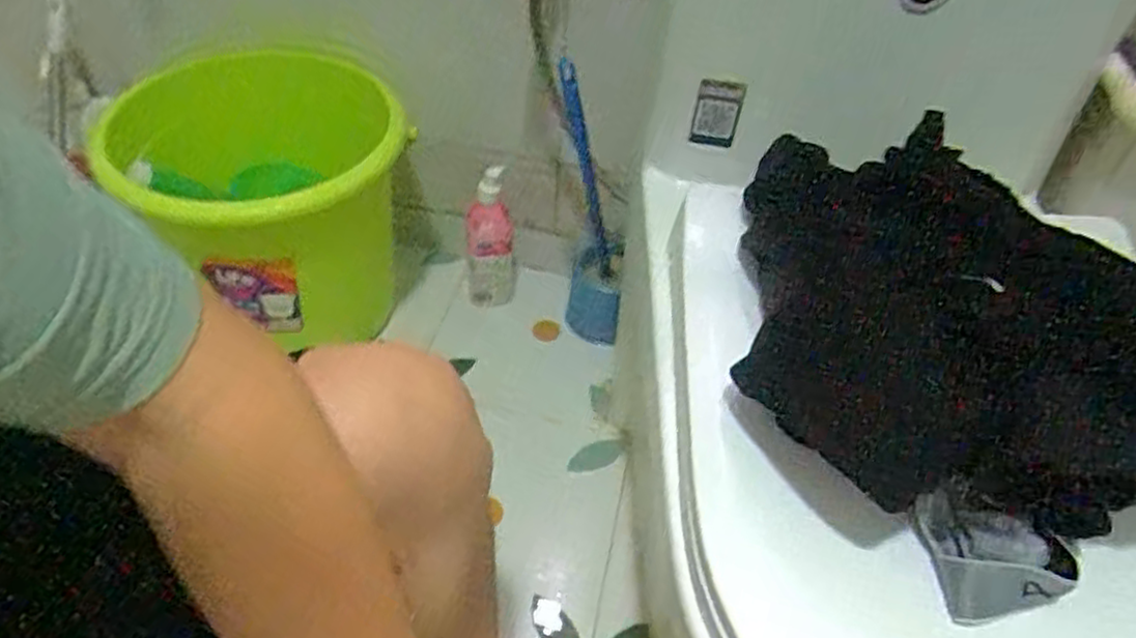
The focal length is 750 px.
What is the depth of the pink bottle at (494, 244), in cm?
104.0
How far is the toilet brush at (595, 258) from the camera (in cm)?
94.1
